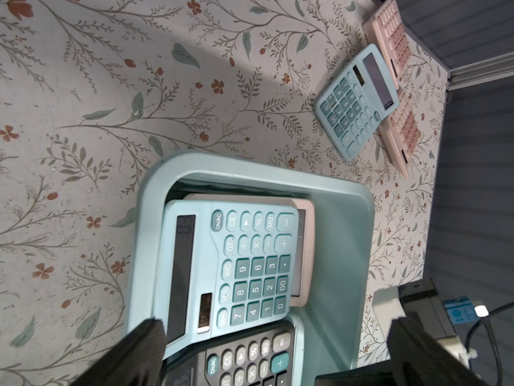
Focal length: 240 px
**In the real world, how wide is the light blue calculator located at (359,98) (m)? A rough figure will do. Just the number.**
0.15

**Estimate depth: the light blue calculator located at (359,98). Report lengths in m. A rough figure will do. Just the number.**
0.40

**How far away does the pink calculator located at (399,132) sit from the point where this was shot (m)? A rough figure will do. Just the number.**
0.48

